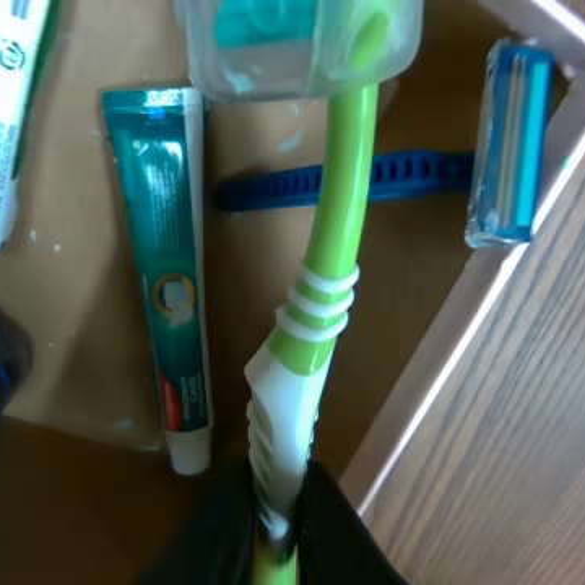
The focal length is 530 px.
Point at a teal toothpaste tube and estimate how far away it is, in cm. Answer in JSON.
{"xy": [156, 116], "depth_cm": 16.9}
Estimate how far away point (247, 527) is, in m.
0.08
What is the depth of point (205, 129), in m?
0.19
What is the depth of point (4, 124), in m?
0.15
